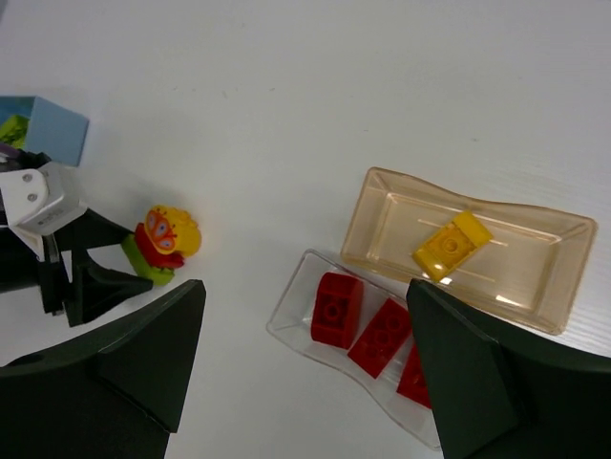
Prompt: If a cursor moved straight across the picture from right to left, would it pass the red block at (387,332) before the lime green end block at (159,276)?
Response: Yes

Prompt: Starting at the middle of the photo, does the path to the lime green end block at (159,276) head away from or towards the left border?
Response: Towards

